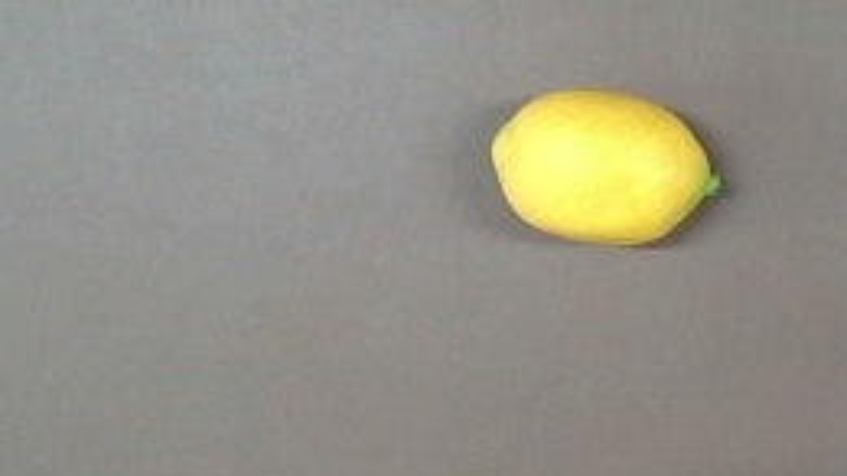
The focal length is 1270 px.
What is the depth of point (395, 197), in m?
0.559
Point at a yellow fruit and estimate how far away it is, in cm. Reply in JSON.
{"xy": [591, 164], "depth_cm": 49.8}
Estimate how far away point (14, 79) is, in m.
0.561
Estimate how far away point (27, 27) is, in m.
0.558
